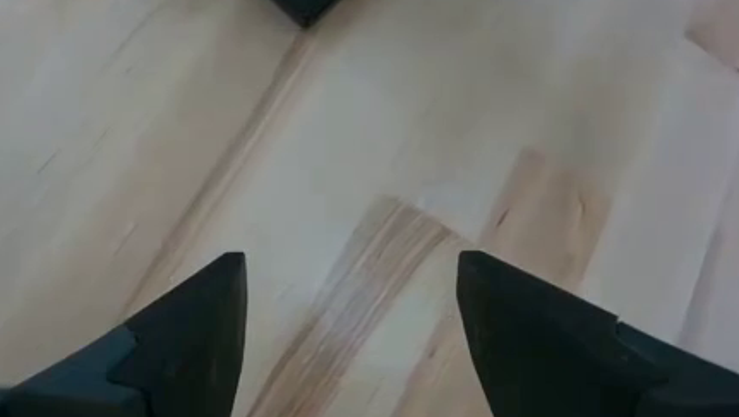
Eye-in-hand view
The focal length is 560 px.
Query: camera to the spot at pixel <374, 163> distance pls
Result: 22.1 centimeters
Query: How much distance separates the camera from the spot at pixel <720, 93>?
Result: 26.8 centimeters
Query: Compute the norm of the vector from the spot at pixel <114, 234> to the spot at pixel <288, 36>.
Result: 10.5 centimeters
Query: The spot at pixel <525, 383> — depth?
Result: 8.4 centimeters
